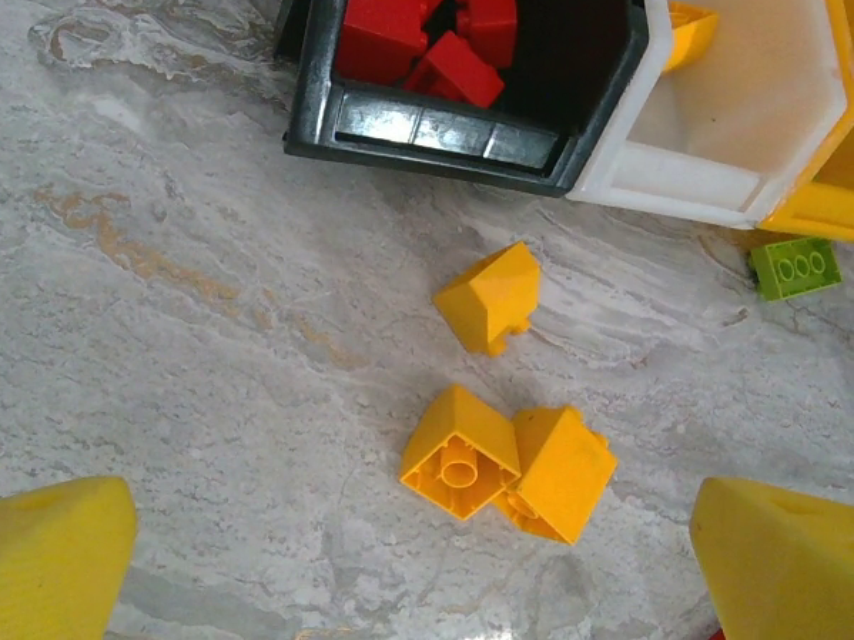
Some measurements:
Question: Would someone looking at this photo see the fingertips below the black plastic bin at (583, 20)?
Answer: Yes.

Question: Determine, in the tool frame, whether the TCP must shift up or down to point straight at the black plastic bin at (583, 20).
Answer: Up.

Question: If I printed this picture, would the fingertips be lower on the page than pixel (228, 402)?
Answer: Yes.

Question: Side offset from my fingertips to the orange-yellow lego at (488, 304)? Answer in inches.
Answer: 1.1 inches right.

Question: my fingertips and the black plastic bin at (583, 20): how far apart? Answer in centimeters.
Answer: Approximately 20.6 centimeters.

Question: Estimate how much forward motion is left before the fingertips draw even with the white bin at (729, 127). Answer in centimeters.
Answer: Approximately 23.5 centimeters.

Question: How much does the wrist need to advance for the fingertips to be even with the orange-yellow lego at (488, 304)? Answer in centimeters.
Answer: Approximately 11.7 centimeters.

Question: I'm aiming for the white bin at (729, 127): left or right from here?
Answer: Right.

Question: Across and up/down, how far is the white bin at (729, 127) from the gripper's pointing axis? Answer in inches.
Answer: 6.6 inches right; 1.1 inches up.

